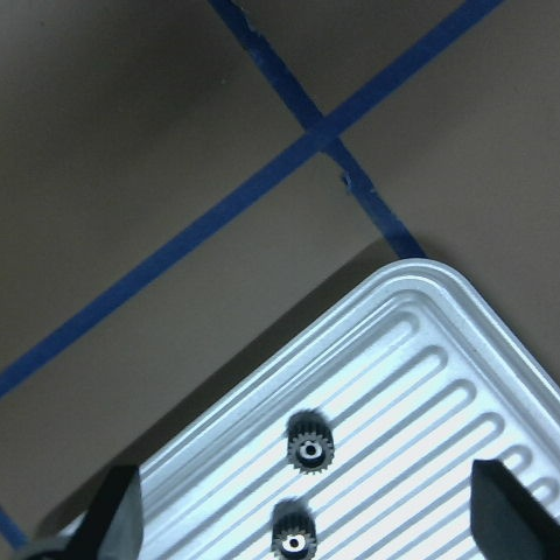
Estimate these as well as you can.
fingertip approach distance the small toothed gear at x=310, y=438: 3.1 inches
lateral move to align with the small toothed gear at x=310, y=438: right: 0.4 inches
